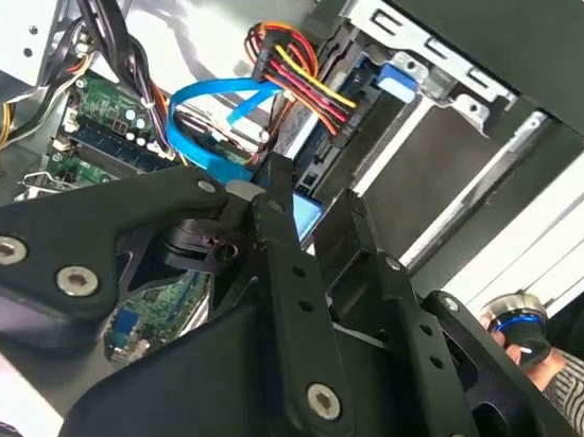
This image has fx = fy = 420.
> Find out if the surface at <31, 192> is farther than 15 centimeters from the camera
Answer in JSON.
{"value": true}
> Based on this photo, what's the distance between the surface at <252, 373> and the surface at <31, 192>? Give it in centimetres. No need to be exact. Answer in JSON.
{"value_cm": 35}
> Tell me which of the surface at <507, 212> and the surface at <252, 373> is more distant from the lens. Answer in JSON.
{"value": "surface at <507, 212>"}
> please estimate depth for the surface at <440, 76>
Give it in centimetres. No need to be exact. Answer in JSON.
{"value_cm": 19}
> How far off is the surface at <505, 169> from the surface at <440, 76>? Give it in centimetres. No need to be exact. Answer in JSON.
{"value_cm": 5}
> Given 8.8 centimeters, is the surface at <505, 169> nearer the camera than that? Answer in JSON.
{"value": false}
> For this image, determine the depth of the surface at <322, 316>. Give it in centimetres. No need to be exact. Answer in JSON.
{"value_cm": 8}
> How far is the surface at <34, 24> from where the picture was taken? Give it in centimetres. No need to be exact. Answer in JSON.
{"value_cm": 17}
